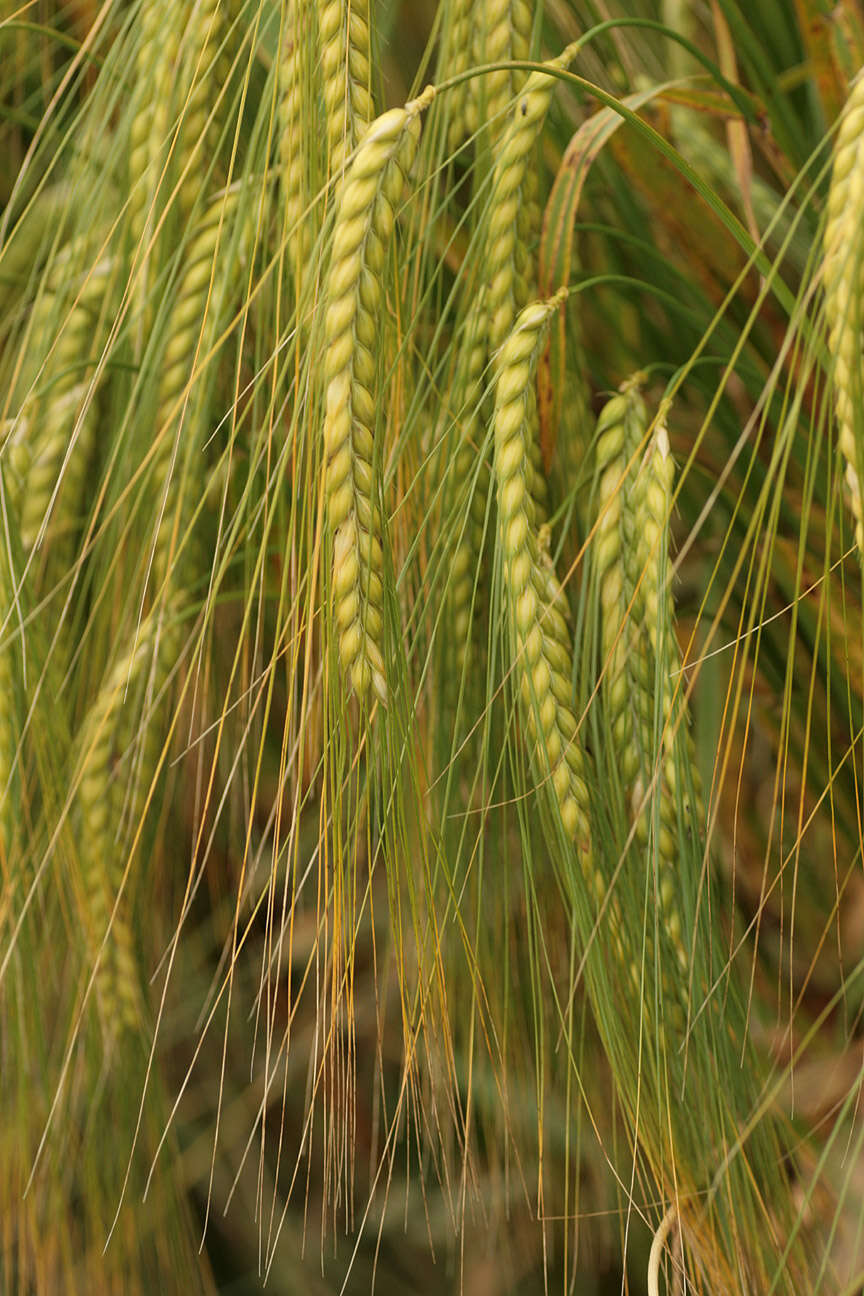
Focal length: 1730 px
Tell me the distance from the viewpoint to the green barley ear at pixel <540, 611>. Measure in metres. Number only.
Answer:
0.257
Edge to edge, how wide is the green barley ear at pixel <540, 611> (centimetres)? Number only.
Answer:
0.8
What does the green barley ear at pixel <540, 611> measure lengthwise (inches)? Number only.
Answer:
3.9
